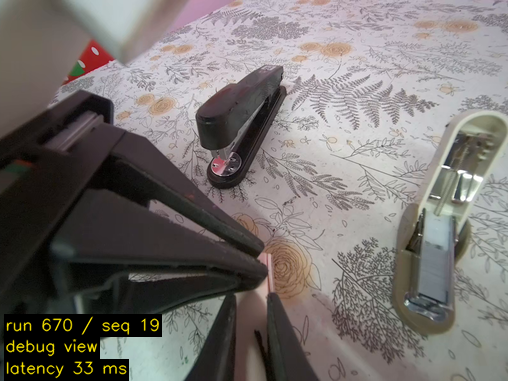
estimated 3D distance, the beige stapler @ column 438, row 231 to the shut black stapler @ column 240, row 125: 5.7 inches.
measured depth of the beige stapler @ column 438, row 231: 4.9 inches.
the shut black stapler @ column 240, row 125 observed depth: 6.9 inches.
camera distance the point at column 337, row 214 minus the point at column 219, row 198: -1.0 inches.
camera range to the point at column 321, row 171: 7.5 inches.
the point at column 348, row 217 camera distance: 6.3 inches.
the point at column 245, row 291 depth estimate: 4.1 inches.
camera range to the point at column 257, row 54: 13.5 inches.
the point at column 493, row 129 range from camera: 4.1 inches.
